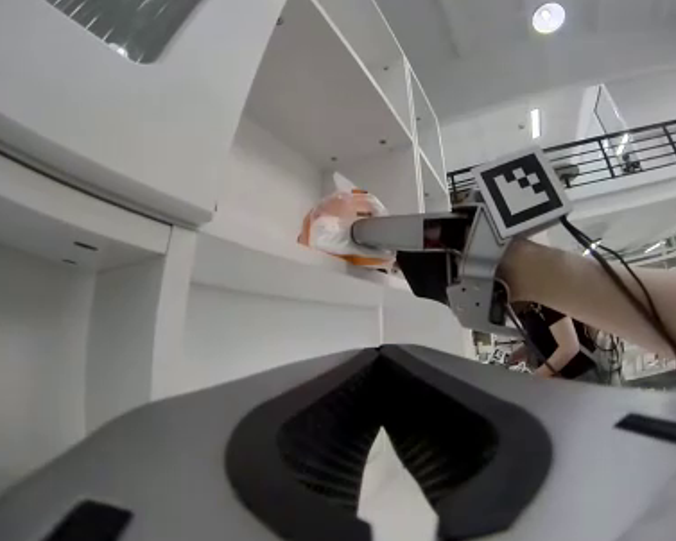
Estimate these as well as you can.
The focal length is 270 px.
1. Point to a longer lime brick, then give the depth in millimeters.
Can't see any longer lime brick
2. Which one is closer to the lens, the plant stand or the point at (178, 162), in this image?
Can't see any plant stand
